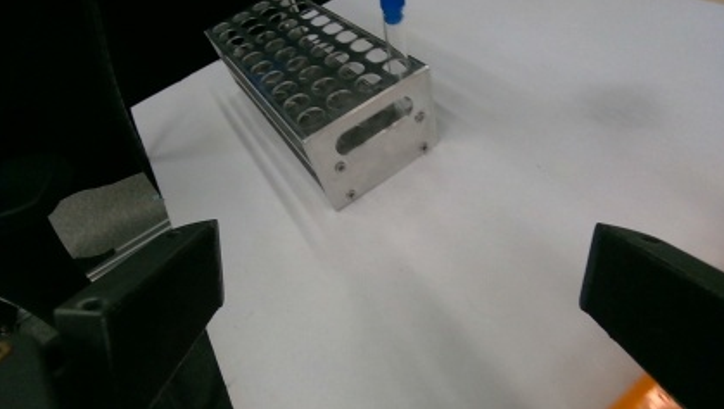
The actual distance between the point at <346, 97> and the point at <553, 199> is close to 16 centimeters.
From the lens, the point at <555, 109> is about 30 centimeters away.
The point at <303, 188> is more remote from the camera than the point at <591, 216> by 8 centimeters.
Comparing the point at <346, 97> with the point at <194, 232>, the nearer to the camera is the point at <194, 232>.
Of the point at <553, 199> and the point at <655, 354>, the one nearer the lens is the point at <655, 354>.
